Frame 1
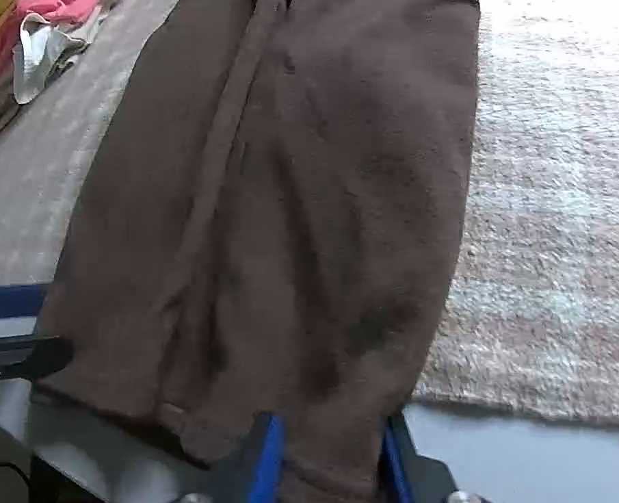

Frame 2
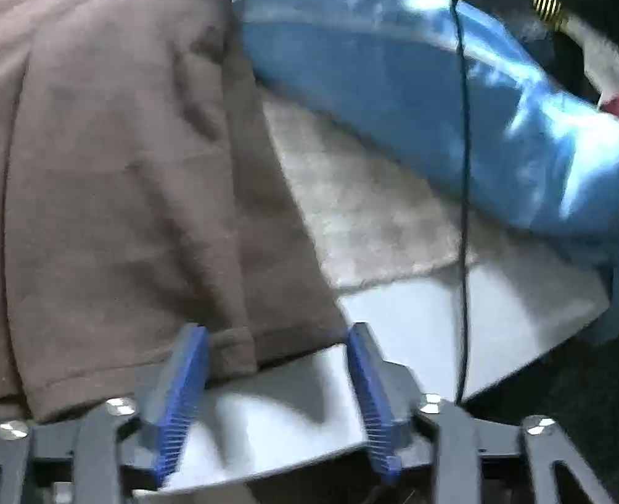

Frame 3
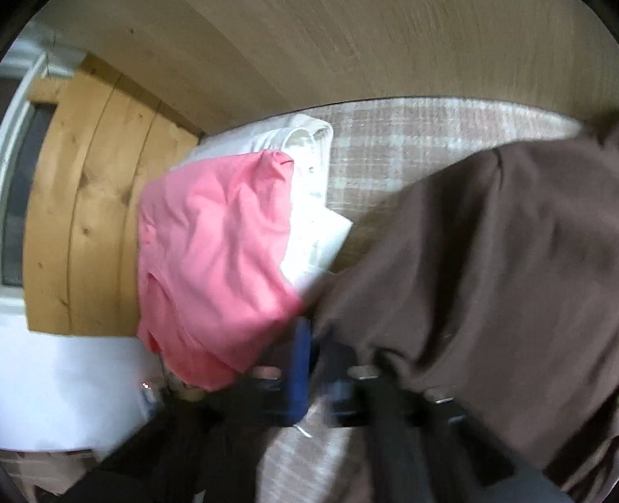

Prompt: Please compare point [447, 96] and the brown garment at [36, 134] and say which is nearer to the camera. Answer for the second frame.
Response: brown garment at [36, 134]

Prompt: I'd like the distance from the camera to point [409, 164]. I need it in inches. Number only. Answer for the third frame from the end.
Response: 5

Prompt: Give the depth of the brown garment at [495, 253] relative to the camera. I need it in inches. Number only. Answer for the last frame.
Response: 5

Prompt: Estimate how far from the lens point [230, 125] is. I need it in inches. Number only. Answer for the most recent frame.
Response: 11

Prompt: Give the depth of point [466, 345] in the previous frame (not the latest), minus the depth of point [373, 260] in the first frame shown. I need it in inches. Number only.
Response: 3

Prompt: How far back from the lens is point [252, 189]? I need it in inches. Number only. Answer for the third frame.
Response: 6

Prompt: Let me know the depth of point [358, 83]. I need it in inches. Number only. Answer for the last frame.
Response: 7

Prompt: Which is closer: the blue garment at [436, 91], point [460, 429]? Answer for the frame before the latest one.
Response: point [460, 429]

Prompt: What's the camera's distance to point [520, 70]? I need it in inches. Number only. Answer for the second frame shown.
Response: 7

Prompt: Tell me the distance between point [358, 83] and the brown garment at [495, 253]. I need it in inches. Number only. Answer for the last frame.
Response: 7

